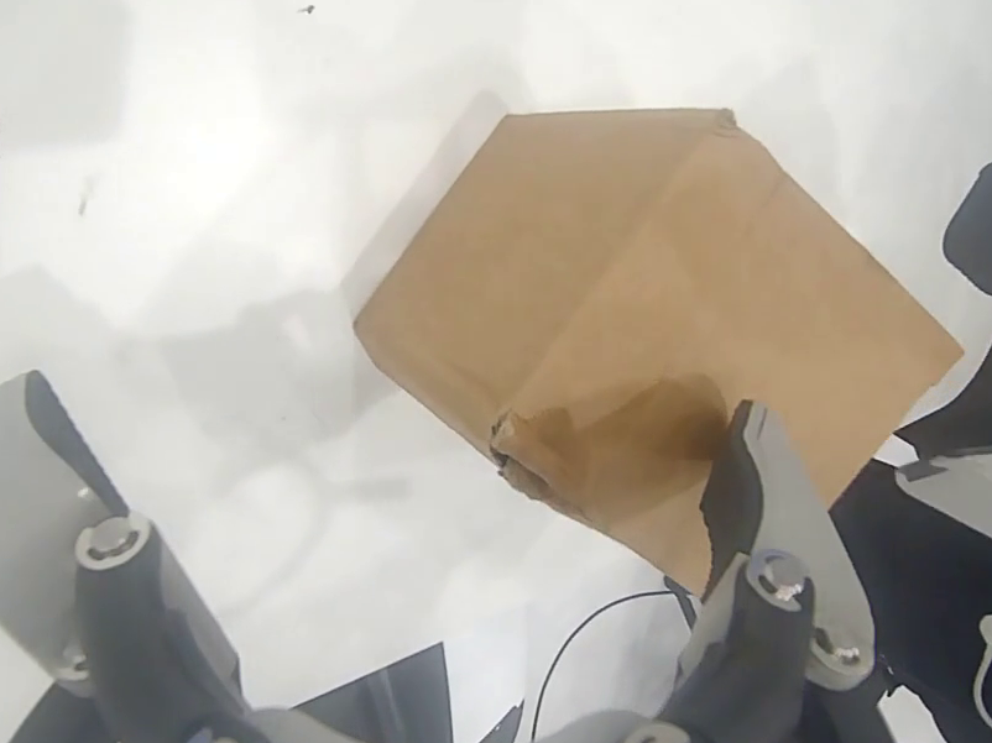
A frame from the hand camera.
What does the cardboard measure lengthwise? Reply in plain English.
End to end, the cardboard spans about 4.9 inches.
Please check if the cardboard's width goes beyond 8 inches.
No
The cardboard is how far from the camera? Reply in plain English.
In this image, the depth of the cardboard is roughly 4.3 inches.
